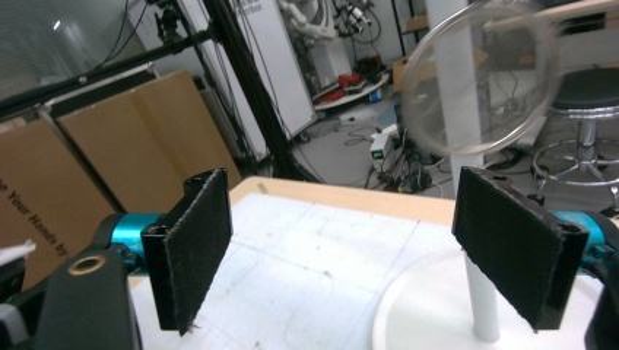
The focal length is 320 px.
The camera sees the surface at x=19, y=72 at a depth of 85 in.
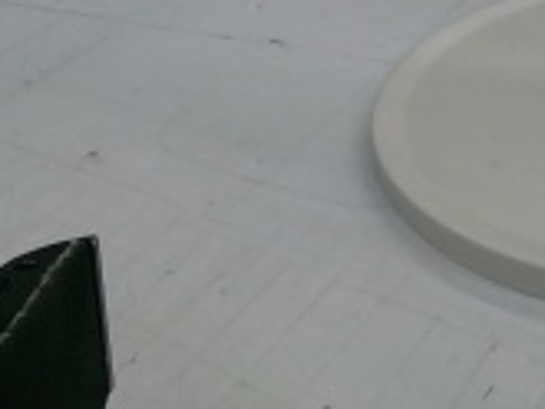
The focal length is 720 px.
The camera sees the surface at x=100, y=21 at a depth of 19 in.
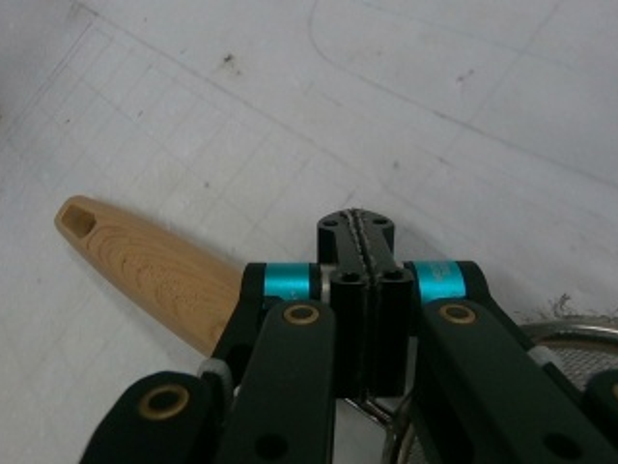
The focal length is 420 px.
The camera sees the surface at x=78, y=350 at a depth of 6 in.
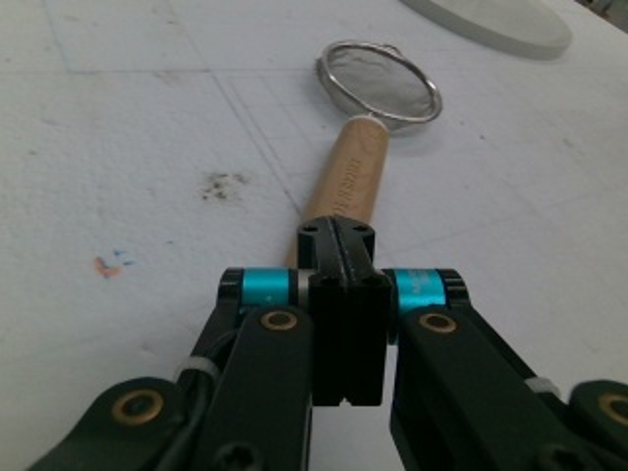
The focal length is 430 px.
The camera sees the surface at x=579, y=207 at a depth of 9 in.
